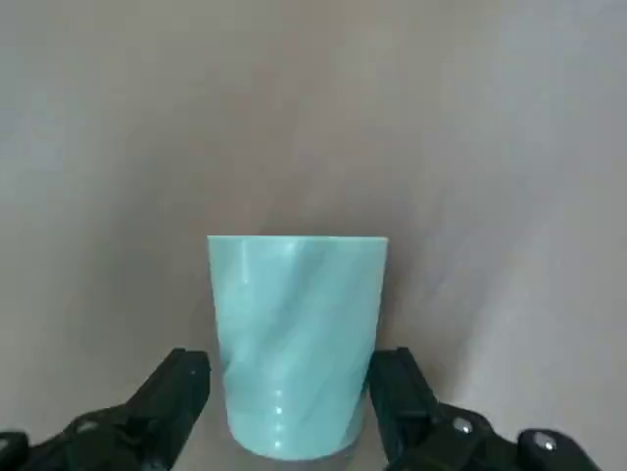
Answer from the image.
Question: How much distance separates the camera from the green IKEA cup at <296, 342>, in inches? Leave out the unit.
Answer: 5.2

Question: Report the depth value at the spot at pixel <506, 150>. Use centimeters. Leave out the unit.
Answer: 18.8

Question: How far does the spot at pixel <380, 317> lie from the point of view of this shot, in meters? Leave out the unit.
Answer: 0.185

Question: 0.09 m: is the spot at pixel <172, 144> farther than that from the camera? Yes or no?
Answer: Yes

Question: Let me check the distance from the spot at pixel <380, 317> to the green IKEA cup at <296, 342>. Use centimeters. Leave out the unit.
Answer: 6.5

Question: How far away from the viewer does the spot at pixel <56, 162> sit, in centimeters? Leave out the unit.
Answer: 22.6

